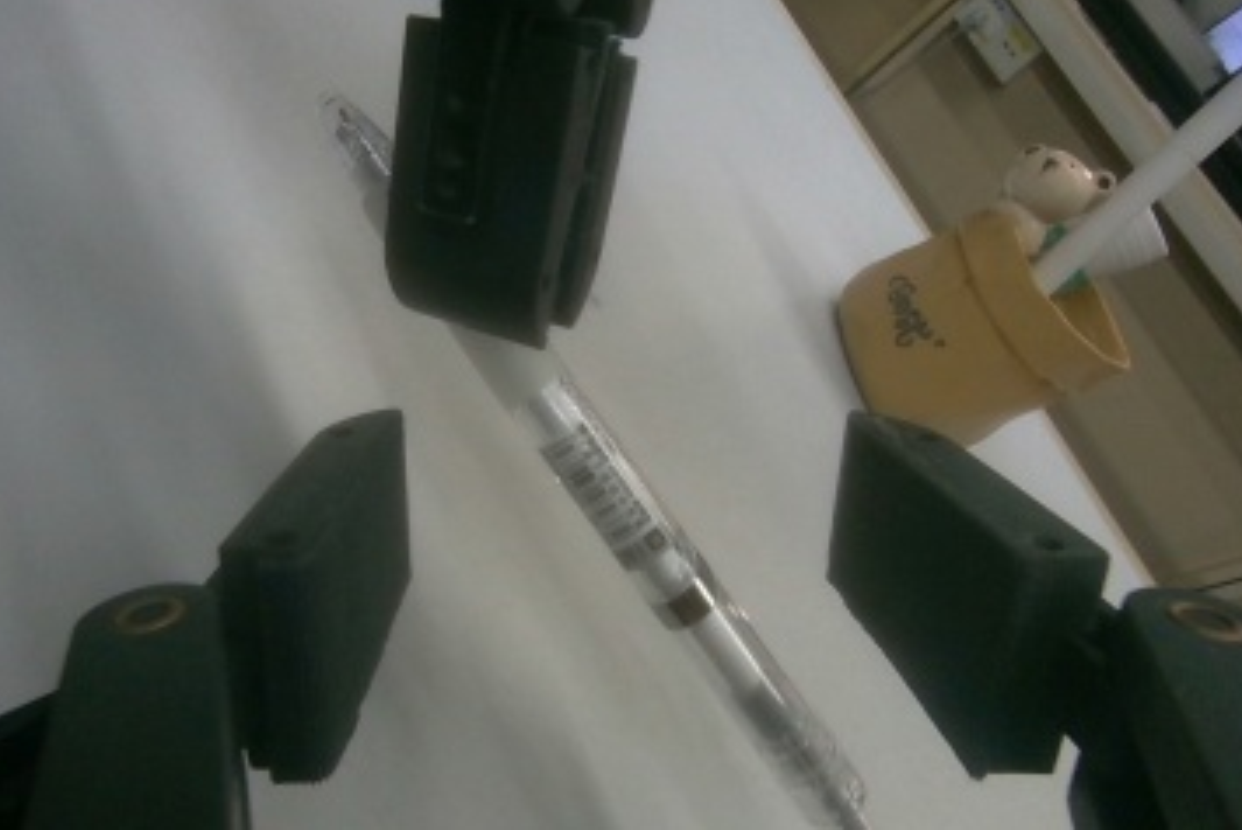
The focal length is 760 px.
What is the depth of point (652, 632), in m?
0.185
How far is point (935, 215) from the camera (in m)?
1.639
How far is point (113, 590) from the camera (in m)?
0.122
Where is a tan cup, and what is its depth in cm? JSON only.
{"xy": [970, 348], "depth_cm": 27.6}
